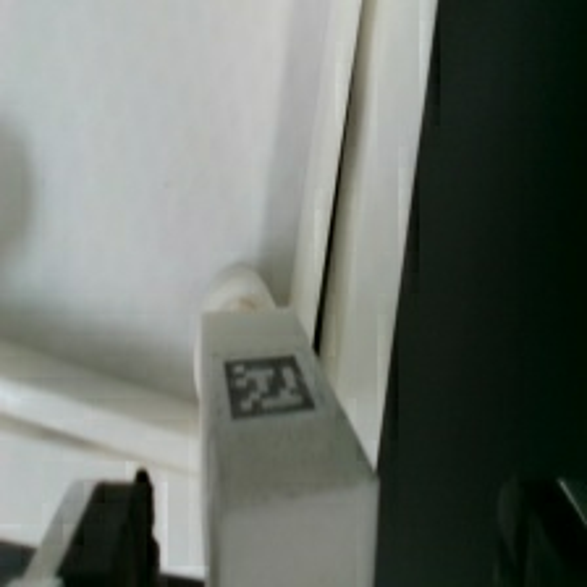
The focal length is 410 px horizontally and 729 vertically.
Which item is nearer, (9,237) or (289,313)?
(289,313)

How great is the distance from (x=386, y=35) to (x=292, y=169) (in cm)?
4.9

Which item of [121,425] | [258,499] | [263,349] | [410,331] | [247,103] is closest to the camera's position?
[258,499]

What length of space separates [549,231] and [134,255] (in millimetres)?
193

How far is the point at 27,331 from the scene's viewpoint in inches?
6.41

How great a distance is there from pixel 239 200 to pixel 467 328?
11.4 centimetres

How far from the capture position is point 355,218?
0.158 metres

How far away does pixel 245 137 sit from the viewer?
6.82 inches

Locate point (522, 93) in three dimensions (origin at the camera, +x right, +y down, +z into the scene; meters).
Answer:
(0.106, -0.052, 0.197)

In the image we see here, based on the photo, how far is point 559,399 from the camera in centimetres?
21.3

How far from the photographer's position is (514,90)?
0.642 feet

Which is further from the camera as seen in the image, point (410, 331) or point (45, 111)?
point (410, 331)

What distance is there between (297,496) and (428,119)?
14.0 centimetres

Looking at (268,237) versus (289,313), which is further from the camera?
(268,237)

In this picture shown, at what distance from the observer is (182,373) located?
174 mm

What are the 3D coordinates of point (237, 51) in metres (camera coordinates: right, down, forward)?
(-0.025, -0.055, 0.170)

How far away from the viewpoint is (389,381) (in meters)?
0.194

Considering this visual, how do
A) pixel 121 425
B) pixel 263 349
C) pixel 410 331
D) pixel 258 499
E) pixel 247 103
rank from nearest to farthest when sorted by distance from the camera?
pixel 258 499 → pixel 263 349 → pixel 121 425 → pixel 247 103 → pixel 410 331

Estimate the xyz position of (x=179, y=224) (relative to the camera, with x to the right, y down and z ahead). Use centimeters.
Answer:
(-4.9, -1.5, 17.1)

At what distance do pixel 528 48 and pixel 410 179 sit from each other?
84 millimetres

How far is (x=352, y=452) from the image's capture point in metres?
0.090

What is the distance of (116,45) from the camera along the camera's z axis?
0.162 meters

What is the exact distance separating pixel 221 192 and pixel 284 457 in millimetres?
99
